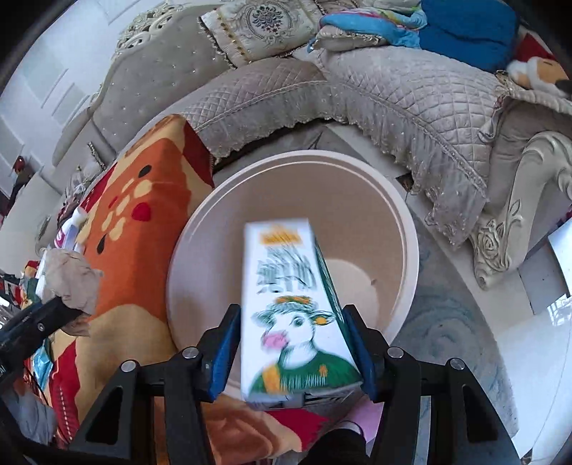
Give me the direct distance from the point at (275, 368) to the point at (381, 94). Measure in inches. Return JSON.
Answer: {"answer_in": 27.6}
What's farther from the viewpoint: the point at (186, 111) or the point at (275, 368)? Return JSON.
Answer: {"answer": "point at (186, 111)"}
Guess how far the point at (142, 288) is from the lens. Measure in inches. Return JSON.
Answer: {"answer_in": 6.5}
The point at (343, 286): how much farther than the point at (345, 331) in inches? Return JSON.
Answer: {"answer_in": 11.8}
